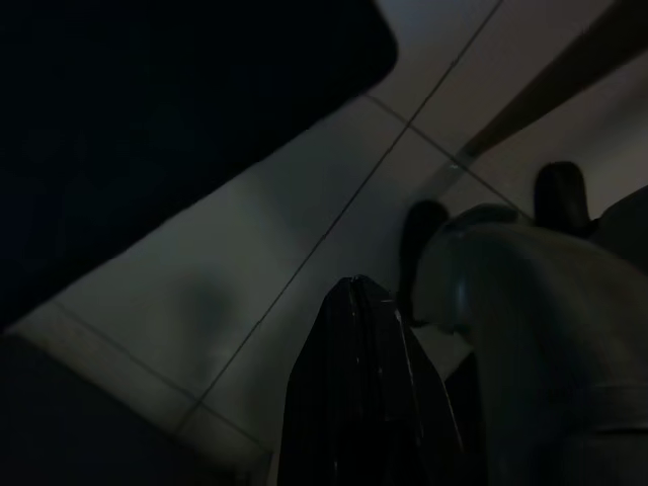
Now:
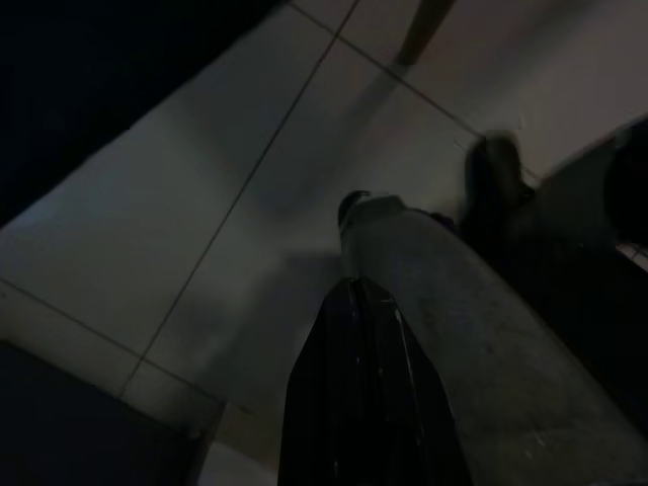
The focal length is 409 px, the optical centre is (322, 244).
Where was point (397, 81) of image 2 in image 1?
[463, 170]
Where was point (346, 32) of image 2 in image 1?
[417, 123]
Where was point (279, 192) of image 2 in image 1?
[341, 263]
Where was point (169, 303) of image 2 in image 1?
[229, 354]
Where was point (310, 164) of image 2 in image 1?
[372, 240]
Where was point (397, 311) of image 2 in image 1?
on the gripper
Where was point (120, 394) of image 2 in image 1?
[176, 433]
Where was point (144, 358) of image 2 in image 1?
[201, 403]
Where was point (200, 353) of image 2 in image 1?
[253, 403]
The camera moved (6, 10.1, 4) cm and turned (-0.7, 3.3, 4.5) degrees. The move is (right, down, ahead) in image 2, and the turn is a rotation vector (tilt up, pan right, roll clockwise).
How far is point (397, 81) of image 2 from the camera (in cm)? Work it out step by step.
Same point in image 1: (463, 170)
Lens distortion: small
With the camera's turn undone = (463, 170) rotated by (0.7, -3.3, -4.5) degrees = (431, 156)
Shift in y = 156 - 81 = 75 px
Pixels from centre = 156 - 244 = -88 px
Depth = (focal length * move down - pixels from centre * move ahead) / shift = (409 * 10.1 - (-88) * 4) / 75 = (4130.9 - (-352)) / 75 = 4482.9 / 75 = 59.8 cm
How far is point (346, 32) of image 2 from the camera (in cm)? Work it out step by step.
Same point in image 1: (417, 123)
Lens distortion: small
With the camera's turn undone = (417, 123) rotated by (0.7, -3.3, -4.5) degrees = (383, 113)
Shift in y = 113 - 32 = 81 px
Pixels from centre = 113 - 244 = -131 px
Depth = (focal length * move down - pixels from centre * move ahead) / shift = (409 * 10.1 - (-131) * 4) / 81 = (4130.9 - (-524)) / 81 = 4654.9 / 81 = 57.5 cm
